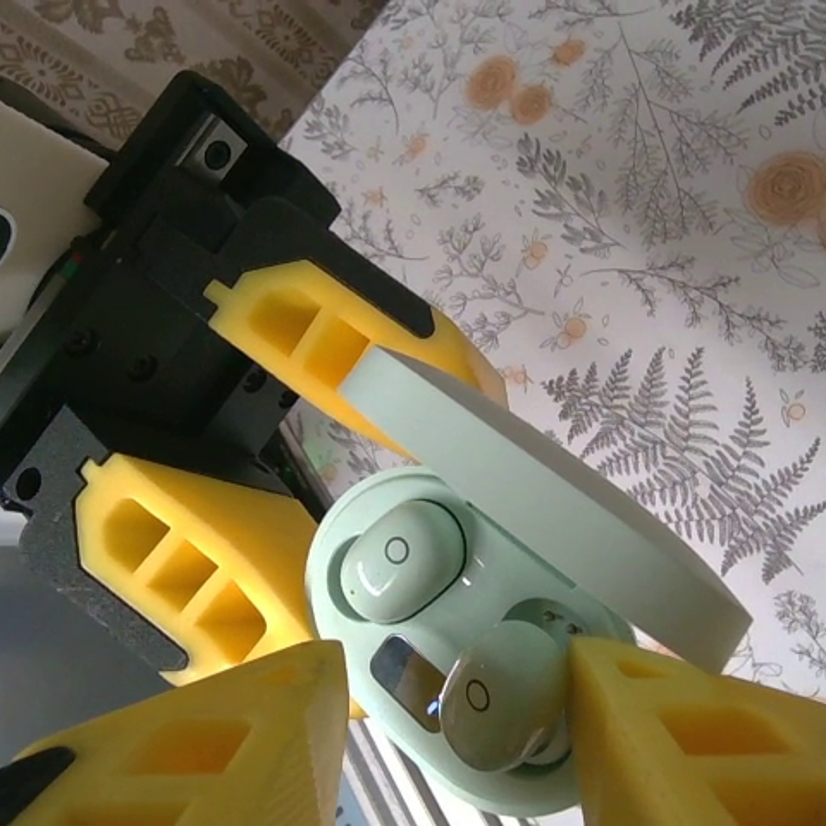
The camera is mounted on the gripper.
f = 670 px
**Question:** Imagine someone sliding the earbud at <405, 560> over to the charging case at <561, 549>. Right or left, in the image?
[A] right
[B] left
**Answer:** [A] right

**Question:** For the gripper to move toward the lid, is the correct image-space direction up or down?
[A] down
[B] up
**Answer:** [B] up

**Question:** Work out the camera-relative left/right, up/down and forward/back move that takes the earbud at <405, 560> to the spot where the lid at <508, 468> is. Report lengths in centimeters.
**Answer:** Right by 1.4 centimeters, up by 1.5 centimeters, back by 1.7 centimeters

